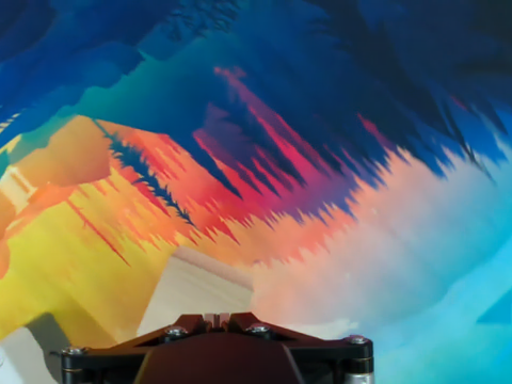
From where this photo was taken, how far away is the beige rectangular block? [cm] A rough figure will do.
31 centimeters
